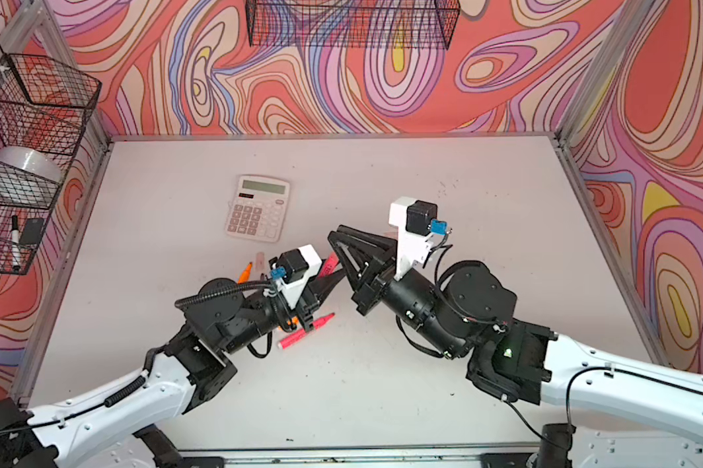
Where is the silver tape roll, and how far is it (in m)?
(47, 165), 0.747 m
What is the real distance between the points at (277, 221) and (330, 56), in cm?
39.9
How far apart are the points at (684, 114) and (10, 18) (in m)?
1.25
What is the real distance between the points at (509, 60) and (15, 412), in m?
1.12
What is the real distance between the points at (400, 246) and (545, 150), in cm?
86.7
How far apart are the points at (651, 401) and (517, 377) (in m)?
0.12
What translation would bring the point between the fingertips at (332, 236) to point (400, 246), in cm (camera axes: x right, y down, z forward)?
7.3, 0.2, -8.6
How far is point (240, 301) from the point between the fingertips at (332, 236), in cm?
14.6
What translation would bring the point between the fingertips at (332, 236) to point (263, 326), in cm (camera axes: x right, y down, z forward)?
-9.1, 12.0, 0.5
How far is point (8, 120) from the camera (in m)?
0.78
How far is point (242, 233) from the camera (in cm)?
103.8
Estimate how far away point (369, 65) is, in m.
1.14
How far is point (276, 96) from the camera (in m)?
1.19
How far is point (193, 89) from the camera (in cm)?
116.7
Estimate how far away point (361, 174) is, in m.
1.16
